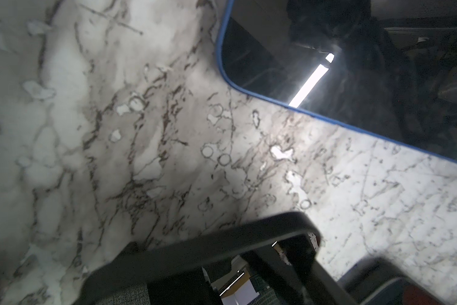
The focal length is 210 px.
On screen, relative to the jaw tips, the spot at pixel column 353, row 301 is lower.
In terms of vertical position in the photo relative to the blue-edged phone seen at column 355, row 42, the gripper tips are further down.
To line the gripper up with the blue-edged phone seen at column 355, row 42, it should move 5 centimeters right and 8 centimeters up.
